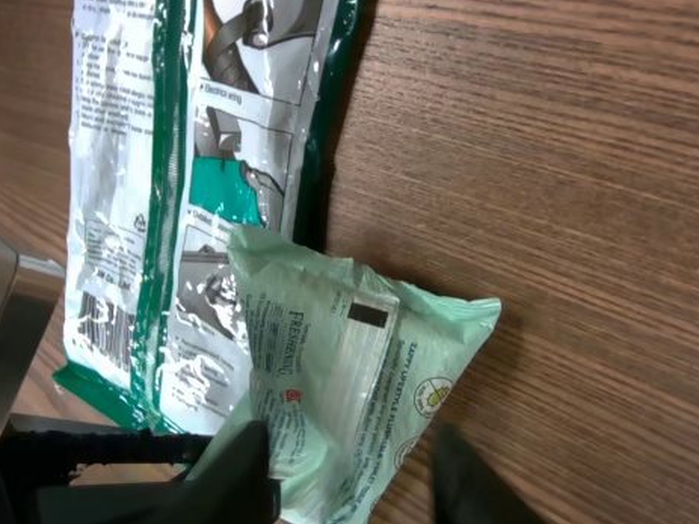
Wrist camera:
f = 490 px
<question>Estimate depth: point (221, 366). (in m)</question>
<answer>I'd say 0.201 metres.</answer>
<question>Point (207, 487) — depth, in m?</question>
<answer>Roughly 0.066 metres.</answer>
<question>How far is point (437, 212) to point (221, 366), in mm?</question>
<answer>Just about 110 millimetres.</answer>
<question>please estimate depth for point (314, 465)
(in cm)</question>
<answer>It's roughly 14.1 centimetres from the lens.</answer>
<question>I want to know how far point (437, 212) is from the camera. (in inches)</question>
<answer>6.1 inches, roughly.</answer>
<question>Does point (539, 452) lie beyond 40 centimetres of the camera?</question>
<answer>no</answer>
